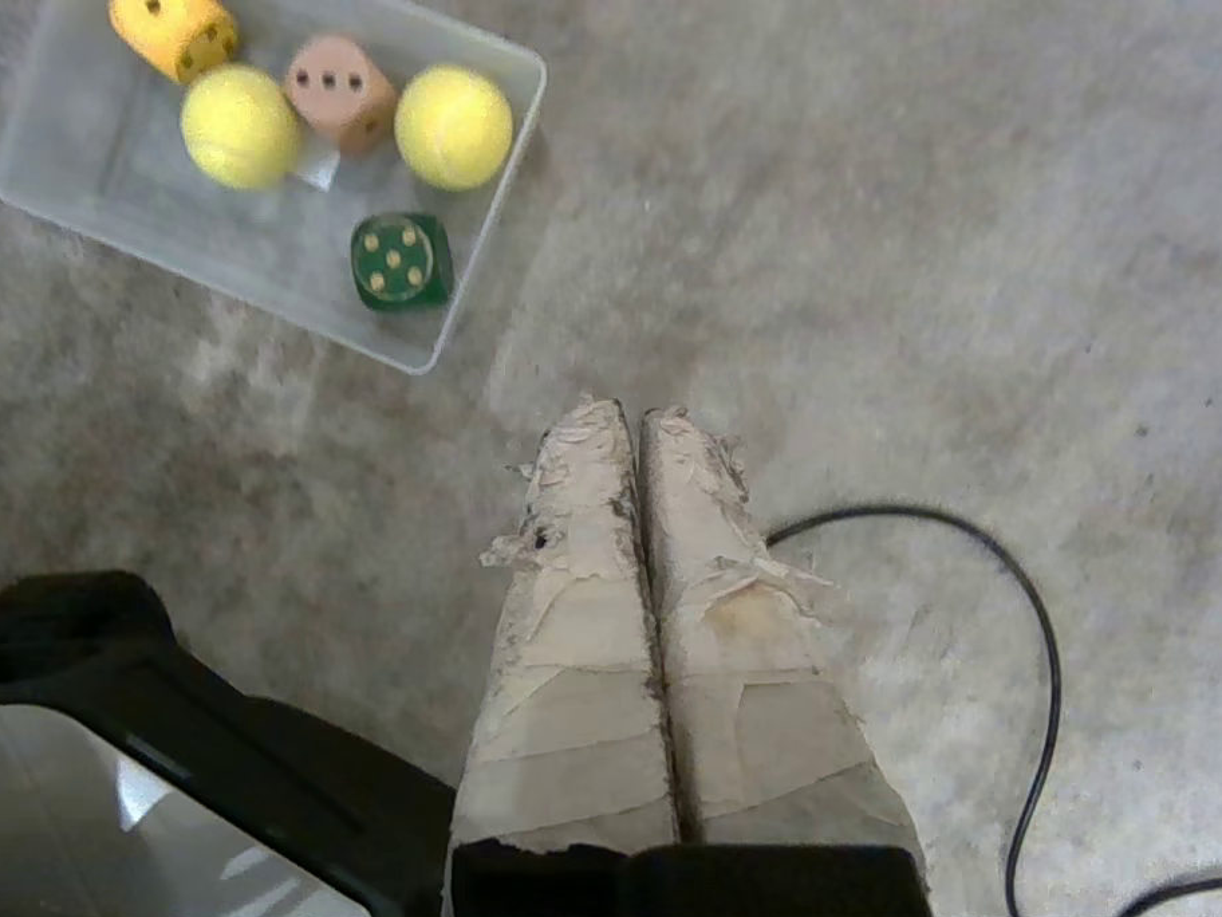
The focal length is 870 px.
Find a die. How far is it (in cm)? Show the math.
Pixel: (343, 95)
Edges: (308, 124), (374, 65)
Apparent span = sqrt((374 - 308)^2 + (124 - 65)^2) = 89 px
Actual span: about 4.9 cm
Distance = focal length * actual span / apparent span = 870 * 4.9 / 89 = 47.9 cm
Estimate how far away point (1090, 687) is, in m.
0.552
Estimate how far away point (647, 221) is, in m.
0.524
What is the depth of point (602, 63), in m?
0.512
